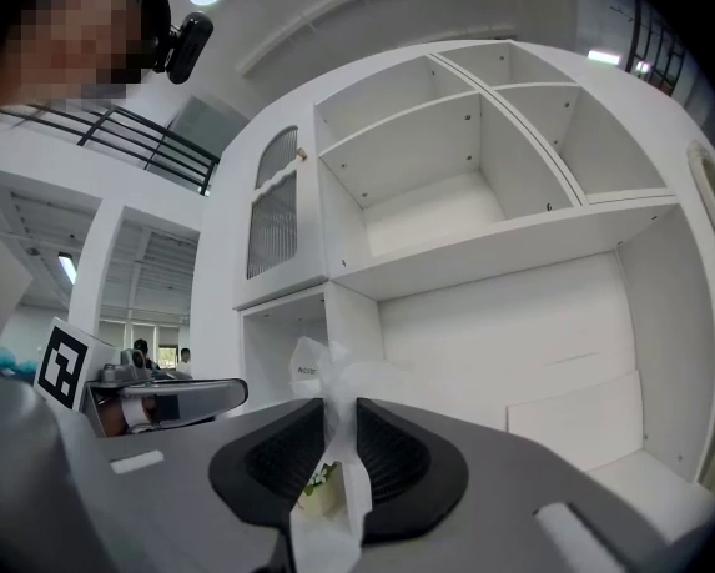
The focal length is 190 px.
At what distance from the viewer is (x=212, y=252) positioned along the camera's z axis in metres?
1.165

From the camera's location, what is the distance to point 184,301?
3.043m

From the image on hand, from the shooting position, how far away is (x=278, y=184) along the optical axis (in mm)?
440

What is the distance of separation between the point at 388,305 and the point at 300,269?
0.274m

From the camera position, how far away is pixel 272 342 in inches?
18.70

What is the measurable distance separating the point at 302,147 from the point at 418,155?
11.74 inches

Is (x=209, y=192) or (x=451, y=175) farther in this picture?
(x=209, y=192)

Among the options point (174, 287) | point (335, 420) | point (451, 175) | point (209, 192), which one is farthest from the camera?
point (174, 287)

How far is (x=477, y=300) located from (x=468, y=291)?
3.0 cm

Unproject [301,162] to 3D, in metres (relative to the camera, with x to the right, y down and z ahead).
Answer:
(-0.132, -0.305, 0.409)

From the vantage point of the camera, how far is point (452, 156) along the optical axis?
1.423ft

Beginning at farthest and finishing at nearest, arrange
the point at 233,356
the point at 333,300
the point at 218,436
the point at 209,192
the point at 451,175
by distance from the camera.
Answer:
the point at 209,192 > the point at 233,356 > the point at 451,175 > the point at 333,300 > the point at 218,436

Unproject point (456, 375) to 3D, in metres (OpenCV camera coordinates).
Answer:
(0.239, 0.207, 0.398)

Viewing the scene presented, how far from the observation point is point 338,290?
330mm

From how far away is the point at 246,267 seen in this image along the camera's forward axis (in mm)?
423

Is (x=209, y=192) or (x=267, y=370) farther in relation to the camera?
(x=209, y=192)

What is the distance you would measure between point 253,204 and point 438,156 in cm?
52.3

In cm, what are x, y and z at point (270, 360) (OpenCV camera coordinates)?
(-23.3, 19.6, 45.0)

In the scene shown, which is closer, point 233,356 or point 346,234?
point 346,234

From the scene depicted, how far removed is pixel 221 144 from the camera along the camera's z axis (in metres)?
2.098

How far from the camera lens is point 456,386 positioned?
391 millimetres

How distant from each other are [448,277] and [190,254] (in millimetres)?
2830

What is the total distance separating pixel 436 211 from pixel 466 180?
0.138 metres
